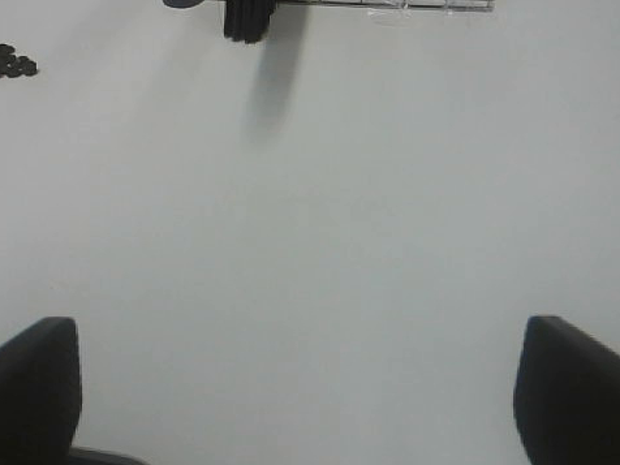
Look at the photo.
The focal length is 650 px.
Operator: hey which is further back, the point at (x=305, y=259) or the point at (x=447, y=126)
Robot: point at (x=447, y=126)
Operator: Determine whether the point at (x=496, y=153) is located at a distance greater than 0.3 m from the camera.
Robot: Yes.
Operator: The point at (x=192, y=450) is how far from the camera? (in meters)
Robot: 0.346
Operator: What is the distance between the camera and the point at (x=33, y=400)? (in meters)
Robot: 0.093
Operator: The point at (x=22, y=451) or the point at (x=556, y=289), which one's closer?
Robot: point at (x=22, y=451)
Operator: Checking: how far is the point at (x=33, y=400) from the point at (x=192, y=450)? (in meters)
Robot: 0.269
